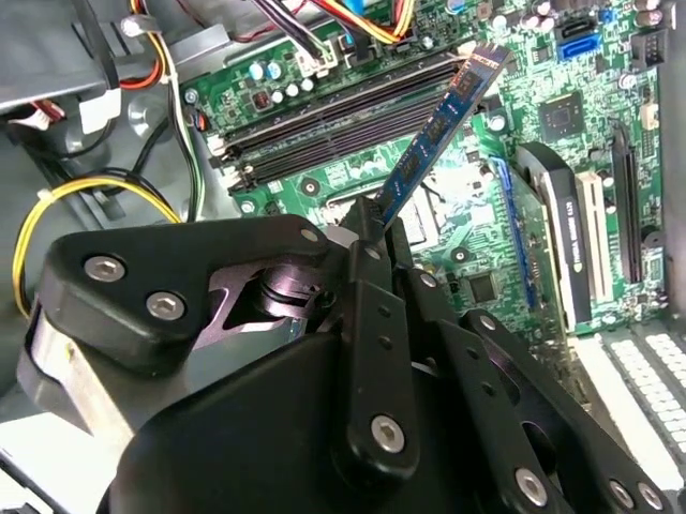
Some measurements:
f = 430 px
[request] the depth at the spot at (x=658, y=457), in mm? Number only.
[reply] 215
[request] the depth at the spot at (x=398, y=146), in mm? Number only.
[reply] 245
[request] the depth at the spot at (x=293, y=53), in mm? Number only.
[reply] 224
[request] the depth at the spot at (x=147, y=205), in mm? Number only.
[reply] 291
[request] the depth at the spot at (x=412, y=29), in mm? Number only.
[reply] 206
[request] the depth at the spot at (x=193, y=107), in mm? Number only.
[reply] 240
